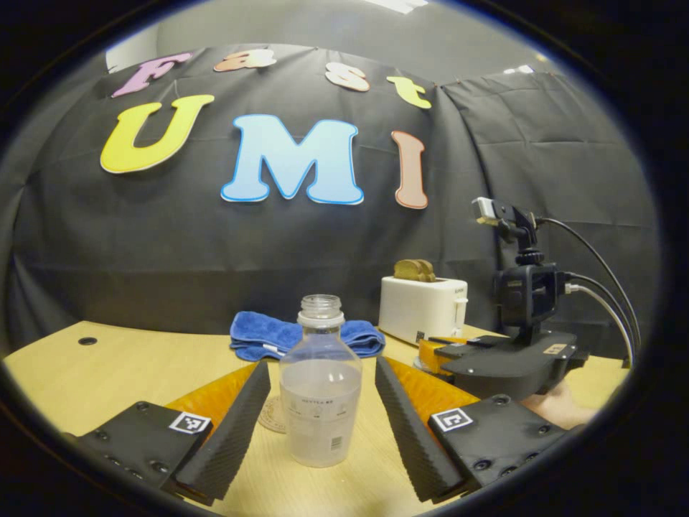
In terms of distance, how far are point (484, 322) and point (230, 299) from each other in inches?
34.98

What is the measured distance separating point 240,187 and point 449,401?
59.2cm

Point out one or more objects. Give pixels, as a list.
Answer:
- water bottle [320,380]

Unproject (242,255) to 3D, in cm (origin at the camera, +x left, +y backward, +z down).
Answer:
(24.2, -50.9, -0.8)

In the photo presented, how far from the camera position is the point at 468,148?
2.689 ft

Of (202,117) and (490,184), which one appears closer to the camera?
(202,117)

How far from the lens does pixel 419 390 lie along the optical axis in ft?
0.315

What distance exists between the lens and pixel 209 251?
47.9 centimetres

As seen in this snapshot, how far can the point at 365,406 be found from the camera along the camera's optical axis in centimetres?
27.2

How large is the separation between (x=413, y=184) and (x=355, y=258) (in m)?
0.357

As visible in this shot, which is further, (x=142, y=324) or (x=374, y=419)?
(x=142, y=324)

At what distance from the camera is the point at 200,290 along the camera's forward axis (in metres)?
0.471

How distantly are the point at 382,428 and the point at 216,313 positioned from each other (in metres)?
0.467

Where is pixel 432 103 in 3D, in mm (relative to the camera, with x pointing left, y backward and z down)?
(-443, -792, -825)

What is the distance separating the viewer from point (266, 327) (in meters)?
0.484

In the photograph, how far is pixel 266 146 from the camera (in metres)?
0.531

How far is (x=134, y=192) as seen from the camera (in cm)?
39.4

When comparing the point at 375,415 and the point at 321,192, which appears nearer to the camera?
the point at 375,415
